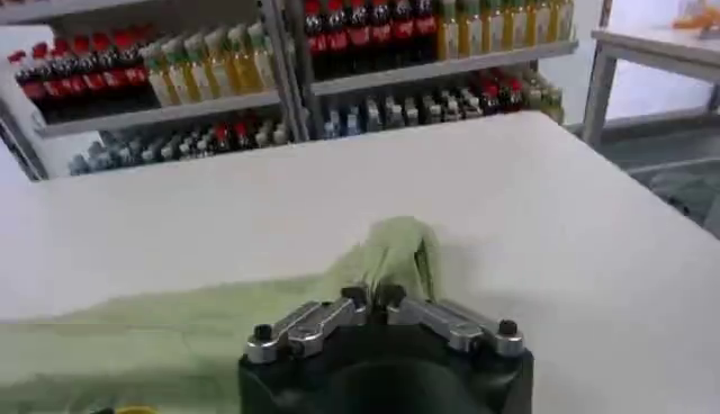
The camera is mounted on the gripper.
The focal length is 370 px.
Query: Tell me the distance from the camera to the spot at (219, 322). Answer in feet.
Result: about 1.0 feet
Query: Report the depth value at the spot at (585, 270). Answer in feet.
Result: about 1.0 feet
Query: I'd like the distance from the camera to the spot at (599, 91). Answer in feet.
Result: about 3.6 feet
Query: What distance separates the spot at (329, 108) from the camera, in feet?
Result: about 4.8 feet
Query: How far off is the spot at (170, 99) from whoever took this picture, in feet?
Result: about 4.2 feet
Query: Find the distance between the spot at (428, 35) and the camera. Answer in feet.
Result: about 4.0 feet
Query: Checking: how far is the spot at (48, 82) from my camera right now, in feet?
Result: about 4.1 feet
